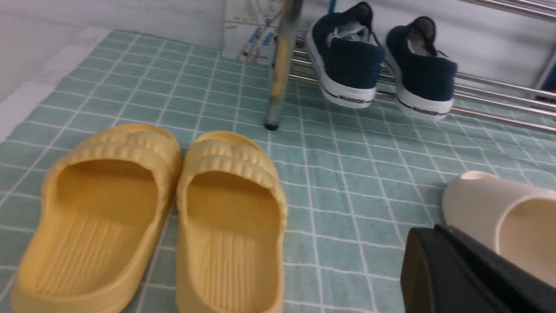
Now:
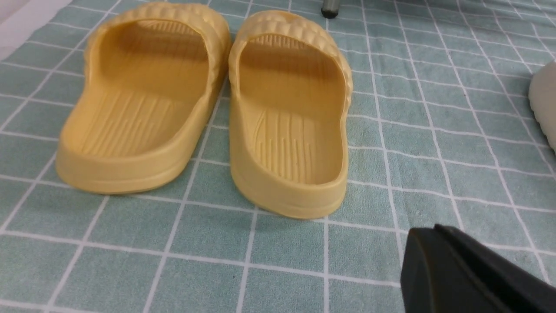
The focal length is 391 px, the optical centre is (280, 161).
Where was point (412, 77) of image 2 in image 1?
[343, 189]
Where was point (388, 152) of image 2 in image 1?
[321, 268]
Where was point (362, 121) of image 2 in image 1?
[299, 237]
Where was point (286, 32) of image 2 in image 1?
[228, 168]
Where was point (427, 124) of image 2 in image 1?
[355, 238]
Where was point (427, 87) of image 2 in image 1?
[355, 199]
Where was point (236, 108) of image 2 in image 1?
[182, 235]
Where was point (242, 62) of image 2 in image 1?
[191, 183]
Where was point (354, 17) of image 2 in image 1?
[293, 128]
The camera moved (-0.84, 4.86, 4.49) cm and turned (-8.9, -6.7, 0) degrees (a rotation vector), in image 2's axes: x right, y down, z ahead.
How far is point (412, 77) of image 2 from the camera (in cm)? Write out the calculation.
Match in image 1: (343, 189)
Lens distortion: small
Without the rotation = (343, 189) rotated by (8.9, 6.7, 0) degrees = (391, 128)
Parallax in y = 128 - 77 = 51 px
Pixels from centre = 128 - 161 = -33 px
Depth = (focal length * move down - pixels from centre * move ahead) / parallax = (391 * 4.86 - (-33) * 4.49) / 51 = (1900.26 - (-148.17)) / 51 = 2048.43 / 51 = 40.2 cm
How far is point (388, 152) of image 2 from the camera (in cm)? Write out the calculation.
Match in image 1: (321, 268)
Lens distortion: small
Without the rotation = (321, 268) rotated by (8.9, 6.7, 0) degrees = (366, 206)
Parallax in y = 206 - 152 = 54 px
Pixels from centre = 206 - 161 = 45 px
Depth = (focal length * move down - pixels from centre * move ahead) / parallax = (391 * 4.86 - 45 * 4.49) / 54 = (1900.26 - 202.05) / 54 = 1698.21 / 54 = 31.4 cm
